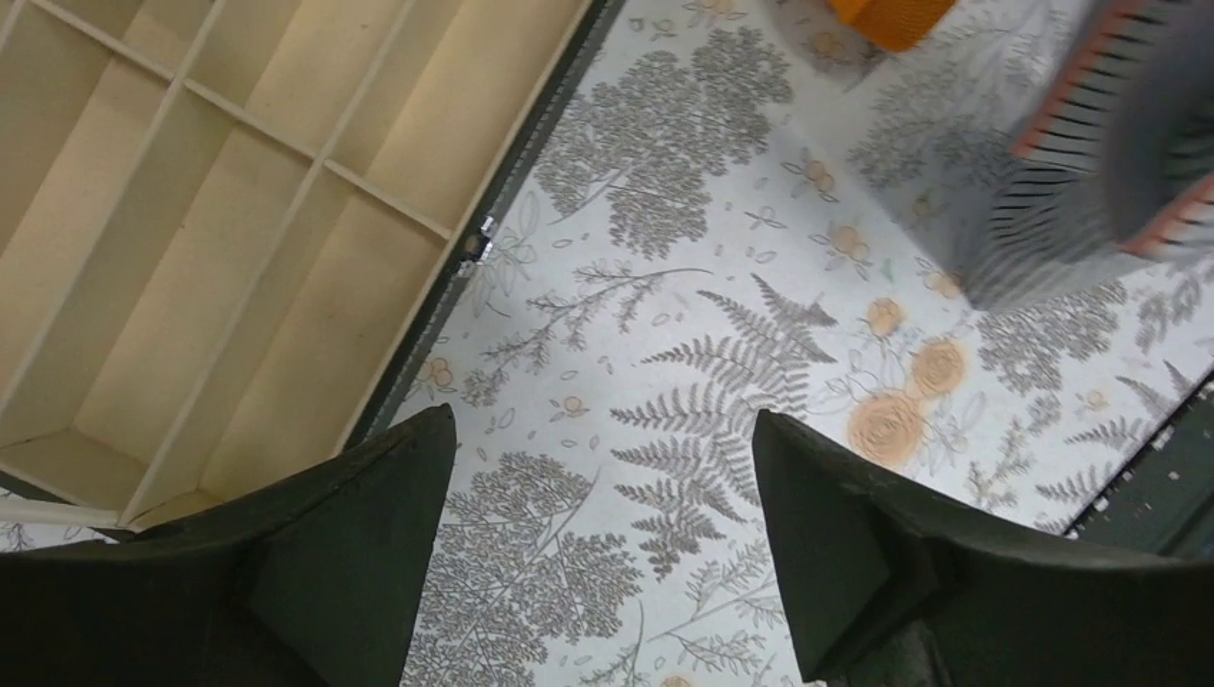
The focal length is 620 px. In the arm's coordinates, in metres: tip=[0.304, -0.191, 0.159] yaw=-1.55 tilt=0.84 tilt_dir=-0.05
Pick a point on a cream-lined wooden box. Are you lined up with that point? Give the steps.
Cream-lined wooden box: at (208, 275)
Where the gripper would land, going straight down: (578, 377)
Error right in the picture ~ -0.167 m
Error up in the picture ~ 0.046 m
Picture right, in the arm's axes = (cos(yaw), sin(yaw)) = (cos(-1.55), sin(-1.55)) = (0.021, -1.000)
Picture up, in the arm's axes = (-sin(yaw), cos(yaw)) = (1.000, 0.021)
Move = error right * picture right + error up * picture up = -0.167 * (0.021, -1.000) + 0.046 * (1.000, 0.021) = (0.042, 0.168) m
Target = tip + move = (0.304, -0.191) + (0.042, 0.168) = (0.346, -0.023) m
Length of the move = sqrt(0.042**2 + 0.168**2) = 0.173 m
Lined up (within 0.02 m)? 0.173 >= 0.02, so no
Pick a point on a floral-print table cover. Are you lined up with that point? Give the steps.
Floral-print table cover: at (715, 282)
Where the gripper would land, going straight down: (578, 377)
Error right in the picture ~ 0.065 m
Error up in the picture ~ 0.047 m
Picture right, in the arm's axes = (cos(yaw), sin(yaw)) = (cos(-1.55), sin(-1.55)) = (0.021, -1.000)
Picture up, in the arm's axes = (-sin(yaw), cos(yaw)) = (1.000, 0.021)
Move = error right * picture right + error up * picture up = 0.065 * (0.021, -1.000) + 0.047 * (1.000, 0.021) = (0.048, -0.064) m
Target = tip + move = (0.304, -0.191) + (0.048, -0.064) = (0.352, -0.255) m
Length of the move = sqrt(0.048**2 + (-0.064)**2) = 0.080 m
Lined up (within 0.02 m)? 0.080 >= 0.02, so no
